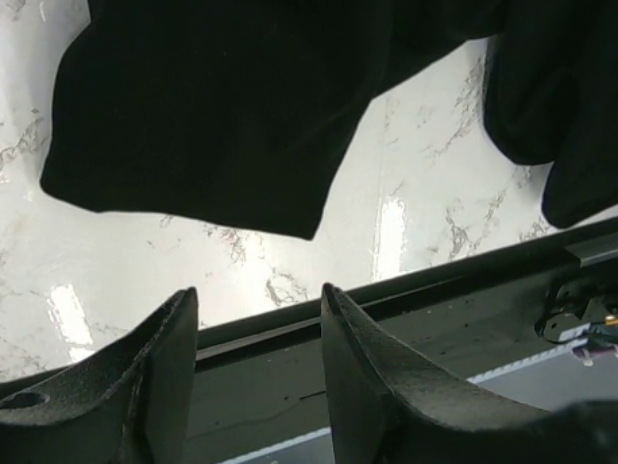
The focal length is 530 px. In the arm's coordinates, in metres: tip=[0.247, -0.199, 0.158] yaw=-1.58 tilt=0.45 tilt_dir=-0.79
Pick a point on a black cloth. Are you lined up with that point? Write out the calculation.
Black cloth: at (247, 31)
Where the gripper would land: (174, 136)
Error right in the image: about 0.031 m
Error up in the image: about 0.050 m
Image right, in the arm's axes = (cos(yaw), sin(yaw)) = (cos(-1.58), sin(-1.58)) = (-0.009, -1.000)
Image up, in the arm's axes = (-sin(yaw), cos(yaw)) = (1.000, -0.009)
Move = error right * image right + error up * image up = 0.031 * (-0.009, -1.000) + 0.050 * (1.000, -0.009) = (0.050, -0.031) m
New position = tip + move = (0.247, -0.199) + (0.050, -0.031) = (0.297, -0.230) m
Length of the move = sqrt(0.050^2 + (-0.031)^2) = 0.059 m
Lined up (within 0.02 m)? 0.059 >= 0.02, so no
